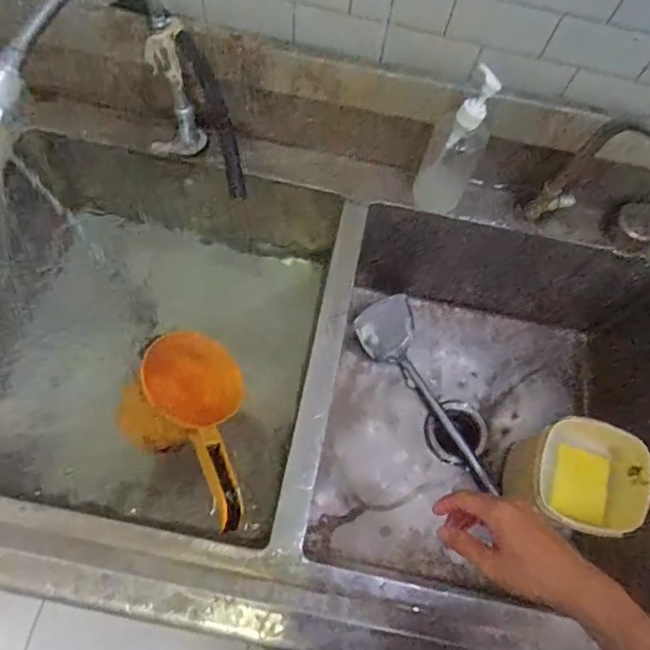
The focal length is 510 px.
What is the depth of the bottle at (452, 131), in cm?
67.7
